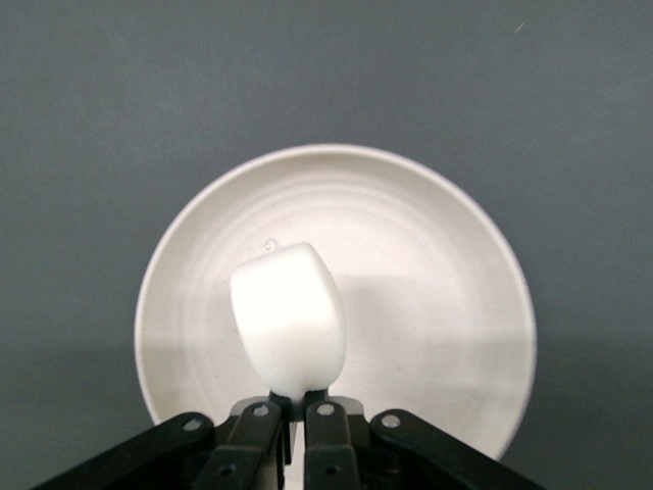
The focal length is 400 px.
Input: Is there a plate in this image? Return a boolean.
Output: true
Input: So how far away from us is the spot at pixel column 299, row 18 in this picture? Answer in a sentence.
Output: The distance between the lens and the spot at pixel column 299, row 18 is 0.215 m.
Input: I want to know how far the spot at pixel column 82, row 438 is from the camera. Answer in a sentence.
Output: The distance between the camera and the spot at pixel column 82, row 438 comes out to 0.238 m.
